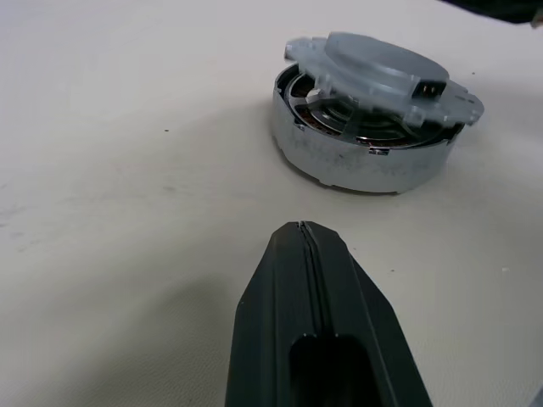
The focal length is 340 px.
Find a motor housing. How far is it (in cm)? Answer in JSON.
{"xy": [361, 157], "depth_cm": 14.3}
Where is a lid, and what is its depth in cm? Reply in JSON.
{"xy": [382, 72], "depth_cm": 13.5}
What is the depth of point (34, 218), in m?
0.135
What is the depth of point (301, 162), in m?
0.158
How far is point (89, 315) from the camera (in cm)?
10.9
